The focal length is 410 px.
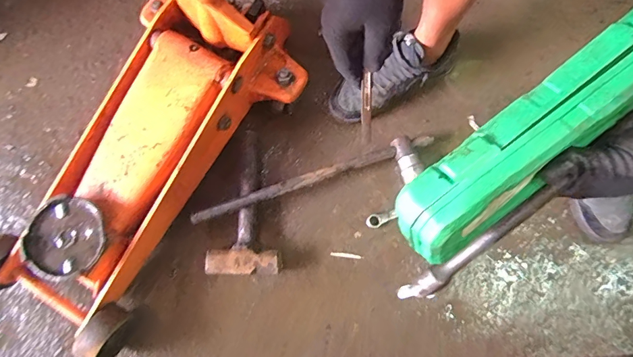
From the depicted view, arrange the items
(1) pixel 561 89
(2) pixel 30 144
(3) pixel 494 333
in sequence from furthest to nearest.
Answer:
(2) pixel 30 144 → (3) pixel 494 333 → (1) pixel 561 89

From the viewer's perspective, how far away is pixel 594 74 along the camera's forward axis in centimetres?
27.5

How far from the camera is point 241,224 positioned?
0.72 meters

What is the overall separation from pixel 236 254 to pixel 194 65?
324 millimetres

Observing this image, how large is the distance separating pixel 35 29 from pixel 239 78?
1.745 feet

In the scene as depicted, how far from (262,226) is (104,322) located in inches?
11.42

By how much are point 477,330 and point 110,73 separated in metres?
0.87

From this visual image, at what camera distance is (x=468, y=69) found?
32.22 inches

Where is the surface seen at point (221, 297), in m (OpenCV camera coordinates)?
(-0.173, 0.216, 0.736)

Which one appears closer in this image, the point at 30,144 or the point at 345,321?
the point at 345,321

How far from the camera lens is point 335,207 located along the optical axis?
75.4cm

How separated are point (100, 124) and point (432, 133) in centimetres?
59.3

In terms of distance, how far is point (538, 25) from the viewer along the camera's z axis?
85.5 cm

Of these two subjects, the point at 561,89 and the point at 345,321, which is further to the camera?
the point at 345,321

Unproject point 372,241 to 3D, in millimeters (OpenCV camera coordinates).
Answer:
(103, 115, 738)

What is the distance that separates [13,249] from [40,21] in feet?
1.66

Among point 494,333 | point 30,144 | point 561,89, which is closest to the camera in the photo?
point 561,89

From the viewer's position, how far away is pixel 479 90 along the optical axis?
81.8cm

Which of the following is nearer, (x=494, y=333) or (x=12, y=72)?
(x=494, y=333)

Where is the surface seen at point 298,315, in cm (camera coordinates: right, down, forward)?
(-3.1, 24.1, 71.3)

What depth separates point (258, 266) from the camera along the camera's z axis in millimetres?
693

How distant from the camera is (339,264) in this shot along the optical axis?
73.4cm

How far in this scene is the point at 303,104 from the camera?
2.605ft
